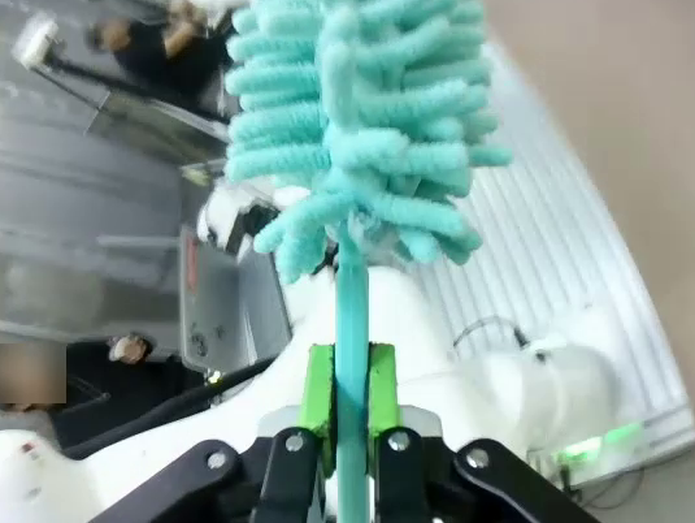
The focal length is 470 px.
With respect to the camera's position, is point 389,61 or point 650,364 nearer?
point 389,61

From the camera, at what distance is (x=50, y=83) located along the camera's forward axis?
3.051 meters

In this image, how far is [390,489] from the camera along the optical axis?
0.289ft

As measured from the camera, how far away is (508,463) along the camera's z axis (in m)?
0.092

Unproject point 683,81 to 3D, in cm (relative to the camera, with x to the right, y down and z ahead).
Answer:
(37.6, -20.0, 40.2)

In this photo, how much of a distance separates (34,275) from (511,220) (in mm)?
2715

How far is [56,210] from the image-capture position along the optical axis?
8.980 feet

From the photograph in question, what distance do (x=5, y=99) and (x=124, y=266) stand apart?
5.502 feet

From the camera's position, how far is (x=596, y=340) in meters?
0.568

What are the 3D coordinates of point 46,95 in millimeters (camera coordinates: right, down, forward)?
(-2364, -1308, 3011)

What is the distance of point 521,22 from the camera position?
0.603 metres

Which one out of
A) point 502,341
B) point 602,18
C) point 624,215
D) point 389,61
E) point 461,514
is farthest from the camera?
point 502,341

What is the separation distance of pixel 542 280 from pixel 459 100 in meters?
0.608

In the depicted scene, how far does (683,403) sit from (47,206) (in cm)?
335.2

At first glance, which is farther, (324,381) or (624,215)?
(624,215)

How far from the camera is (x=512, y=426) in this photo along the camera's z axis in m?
0.369

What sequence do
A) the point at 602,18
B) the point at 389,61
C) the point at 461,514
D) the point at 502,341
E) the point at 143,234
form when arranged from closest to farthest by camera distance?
the point at 461,514, the point at 389,61, the point at 602,18, the point at 502,341, the point at 143,234

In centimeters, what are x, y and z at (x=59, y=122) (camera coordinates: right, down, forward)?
(-221.6, -107.0, 304.5)

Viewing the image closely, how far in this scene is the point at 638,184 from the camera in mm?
438

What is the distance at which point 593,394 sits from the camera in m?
0.489

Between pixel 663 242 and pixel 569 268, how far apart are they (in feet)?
0.732

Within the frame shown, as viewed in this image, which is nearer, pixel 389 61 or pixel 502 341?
pixel 389 61

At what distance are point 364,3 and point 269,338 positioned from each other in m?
0.929
